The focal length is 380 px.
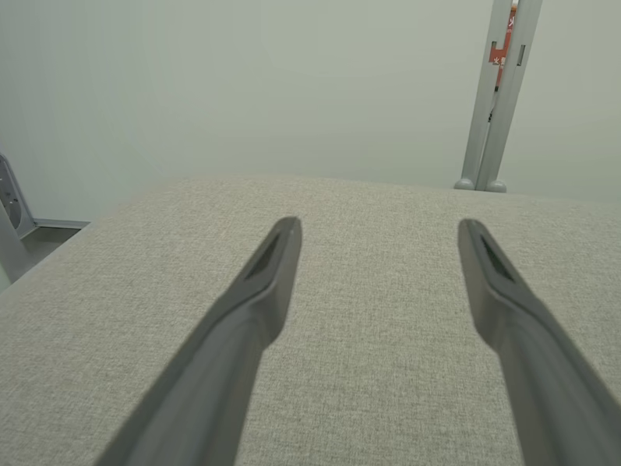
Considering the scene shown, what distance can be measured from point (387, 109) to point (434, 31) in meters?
0.154

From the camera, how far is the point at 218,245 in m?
0.343

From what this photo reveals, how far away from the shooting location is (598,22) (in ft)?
1.755

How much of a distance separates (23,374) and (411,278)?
255mm

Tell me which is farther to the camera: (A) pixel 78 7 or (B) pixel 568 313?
(A) pixel 78 7

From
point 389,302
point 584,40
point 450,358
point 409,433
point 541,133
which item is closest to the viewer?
point 409,433

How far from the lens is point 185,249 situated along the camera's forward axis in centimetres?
34.3

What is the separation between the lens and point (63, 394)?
0.775 feet

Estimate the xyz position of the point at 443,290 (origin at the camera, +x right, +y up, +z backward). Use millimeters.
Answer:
(99, -43, -274)

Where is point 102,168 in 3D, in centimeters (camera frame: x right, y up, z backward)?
(-43.5, 13.8, -86.0)

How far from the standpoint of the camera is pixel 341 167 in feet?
2.516

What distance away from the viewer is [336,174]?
0.775 metres

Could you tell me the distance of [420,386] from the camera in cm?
21.5

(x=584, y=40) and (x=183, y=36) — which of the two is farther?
(x=183, y=36)

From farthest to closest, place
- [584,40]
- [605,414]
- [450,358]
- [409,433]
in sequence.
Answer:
[584,40] > [450,358] > [409,433] > [605,414]

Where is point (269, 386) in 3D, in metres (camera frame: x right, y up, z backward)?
(-0.022, -0.087, -0.226)

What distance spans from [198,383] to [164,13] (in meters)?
0.762

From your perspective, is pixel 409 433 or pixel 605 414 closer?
pixel 605 414

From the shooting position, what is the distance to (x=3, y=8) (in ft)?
2.329

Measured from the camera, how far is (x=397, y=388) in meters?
0.216

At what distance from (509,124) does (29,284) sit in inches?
28.33

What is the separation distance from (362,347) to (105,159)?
0.792 m
